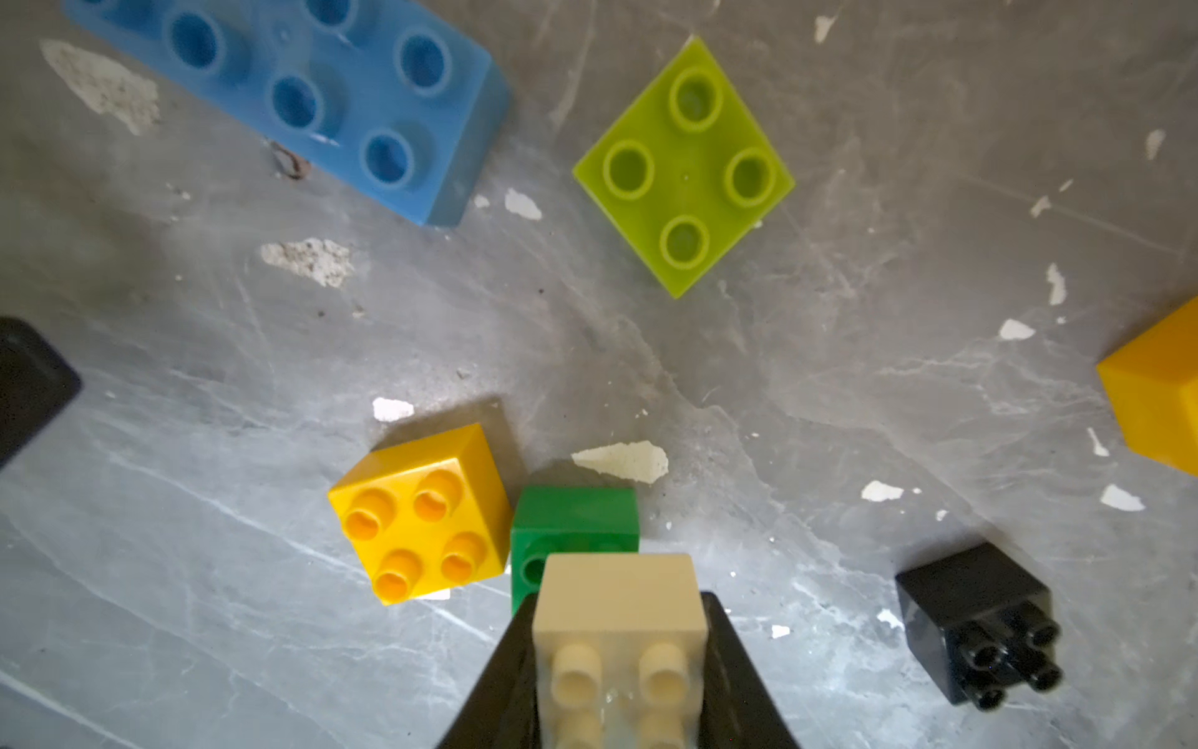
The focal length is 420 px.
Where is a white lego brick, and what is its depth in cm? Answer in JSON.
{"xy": [618, 623], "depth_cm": 7.4}
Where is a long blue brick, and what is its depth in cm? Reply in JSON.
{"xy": [311, 84], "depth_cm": 7.2}
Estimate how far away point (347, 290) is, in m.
0.10
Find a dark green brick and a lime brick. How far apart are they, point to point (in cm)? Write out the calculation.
Dark green brick: at (574, 528), depth ≈ 10.2 cm
Lime brick: at (683, 163), depth ≈ 8.0 cm
Gap in the image plane ≈ 7.6 cm
Depth gap = 10.2 − 8.0 = 2.2 cm
Distance = √(gap in the image plane² + depth gap²) = √(7.6² + 2.2²) = 7.9 cm
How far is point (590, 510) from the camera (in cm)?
10.9
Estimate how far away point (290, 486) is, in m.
0.12
